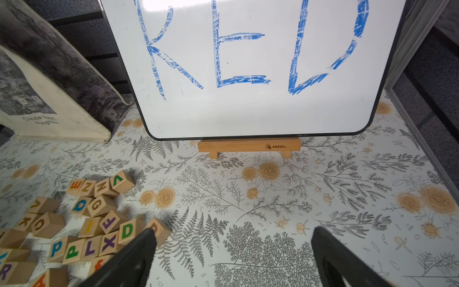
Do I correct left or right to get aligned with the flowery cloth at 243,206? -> right
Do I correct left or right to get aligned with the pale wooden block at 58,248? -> left
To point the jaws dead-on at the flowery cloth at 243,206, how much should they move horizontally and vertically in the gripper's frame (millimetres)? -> 19 mm to the right and 134 mm down
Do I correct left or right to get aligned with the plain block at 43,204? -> left
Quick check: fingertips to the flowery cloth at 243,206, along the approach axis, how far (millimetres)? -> 150 mm
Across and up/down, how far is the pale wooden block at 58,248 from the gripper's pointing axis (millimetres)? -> 293 mm to the left and 177 mm down
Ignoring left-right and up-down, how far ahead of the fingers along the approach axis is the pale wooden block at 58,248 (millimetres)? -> 103 mm
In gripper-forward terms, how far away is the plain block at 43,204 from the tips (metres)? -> 0.173 m
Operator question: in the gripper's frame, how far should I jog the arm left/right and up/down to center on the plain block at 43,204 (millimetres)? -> 381 mm to the left and 158 mm down
